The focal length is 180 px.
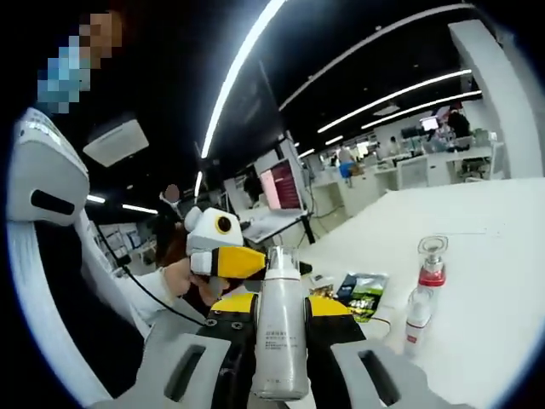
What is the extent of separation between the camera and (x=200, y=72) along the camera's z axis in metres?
1.59

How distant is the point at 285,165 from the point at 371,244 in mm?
477

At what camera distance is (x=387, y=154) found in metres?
4.60

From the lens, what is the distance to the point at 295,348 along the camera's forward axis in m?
0.07

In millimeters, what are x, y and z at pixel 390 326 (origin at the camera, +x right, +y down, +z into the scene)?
(177, 185, 213)

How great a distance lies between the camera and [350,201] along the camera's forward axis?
3.02 m

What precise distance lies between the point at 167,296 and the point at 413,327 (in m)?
0.35

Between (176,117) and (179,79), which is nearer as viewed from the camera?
(179,79)

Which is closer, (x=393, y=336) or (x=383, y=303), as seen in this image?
(x=393, y=336)

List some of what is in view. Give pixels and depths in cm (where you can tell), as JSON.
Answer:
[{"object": "small box", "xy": [322, 279], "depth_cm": 47.1}, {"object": "green sachet", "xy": [364, 294], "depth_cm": 33.7}, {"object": "tall white spray bottle", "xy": [281, 336], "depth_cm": 7.0}, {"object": "red collar", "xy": [433, 276]}]

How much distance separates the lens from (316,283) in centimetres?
46.8

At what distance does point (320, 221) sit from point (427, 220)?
3.19m

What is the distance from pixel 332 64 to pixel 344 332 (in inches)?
134.01

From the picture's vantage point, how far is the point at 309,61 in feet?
6.99

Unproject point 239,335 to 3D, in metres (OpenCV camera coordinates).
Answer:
(-0.018, 0.051, 0.062)

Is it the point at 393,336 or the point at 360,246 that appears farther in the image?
the point at 360,246

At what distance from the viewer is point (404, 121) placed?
12.705 feet

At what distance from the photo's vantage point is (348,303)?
334mm
